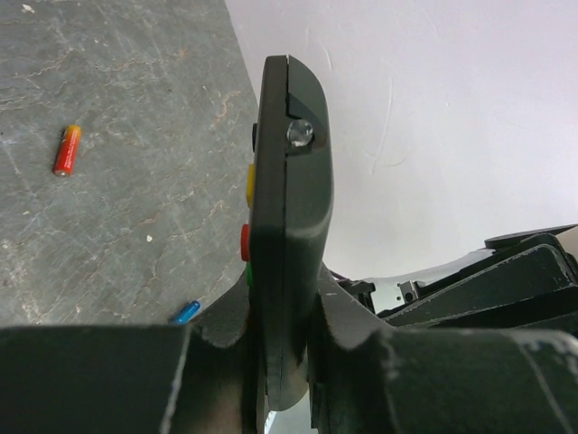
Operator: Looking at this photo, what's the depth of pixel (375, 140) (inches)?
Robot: 29.3 inches.
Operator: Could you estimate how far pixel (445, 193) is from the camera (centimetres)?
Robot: 73.8 centimetres from the camera.
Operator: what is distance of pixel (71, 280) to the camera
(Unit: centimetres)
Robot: About 24.7 centimetres.
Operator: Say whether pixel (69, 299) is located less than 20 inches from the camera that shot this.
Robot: yes
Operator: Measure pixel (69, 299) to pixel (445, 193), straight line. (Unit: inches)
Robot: Just about 27.3 inches.
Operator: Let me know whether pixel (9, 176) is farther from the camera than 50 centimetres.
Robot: no
